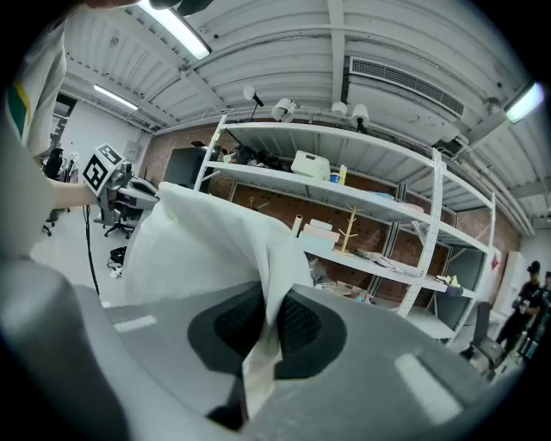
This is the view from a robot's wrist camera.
Point to the rack, then give the depth in m. If something is missing from the image, reply 'can't see it'.

(362, 198), 0.7 metres

Would the point at (293, 146) be farther from the viewpoint than the point at (316, 120)? Reply YES or NO.

NO

Work out how far the point at (180, 138) is from the point at (191, 130). Round it.

0.4 metres

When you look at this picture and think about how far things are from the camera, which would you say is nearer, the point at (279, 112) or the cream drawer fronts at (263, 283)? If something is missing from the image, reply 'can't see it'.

can't see it

